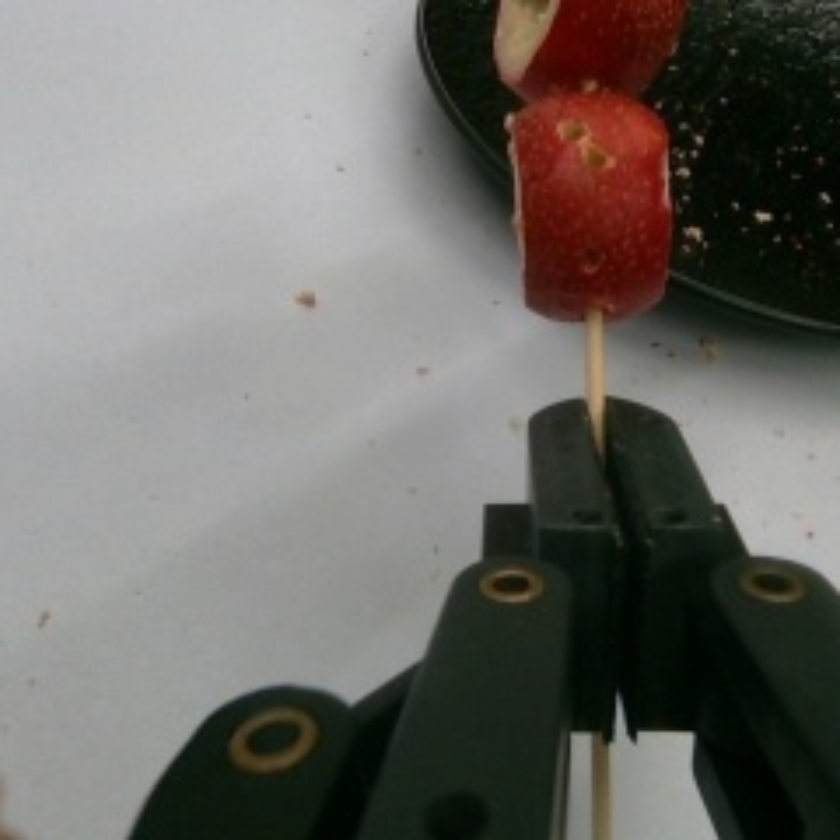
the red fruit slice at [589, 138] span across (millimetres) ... 20
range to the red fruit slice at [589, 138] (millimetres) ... 91
